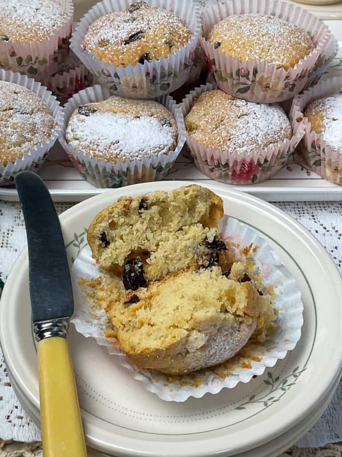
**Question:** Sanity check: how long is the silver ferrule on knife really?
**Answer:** 0.017 m

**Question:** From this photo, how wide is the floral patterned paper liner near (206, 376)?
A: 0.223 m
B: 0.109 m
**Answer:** B

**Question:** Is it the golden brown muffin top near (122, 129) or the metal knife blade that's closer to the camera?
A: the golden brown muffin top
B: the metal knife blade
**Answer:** B

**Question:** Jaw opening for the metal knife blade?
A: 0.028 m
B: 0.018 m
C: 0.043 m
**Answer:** B

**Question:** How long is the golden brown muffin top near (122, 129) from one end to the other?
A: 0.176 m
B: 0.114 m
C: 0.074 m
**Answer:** C

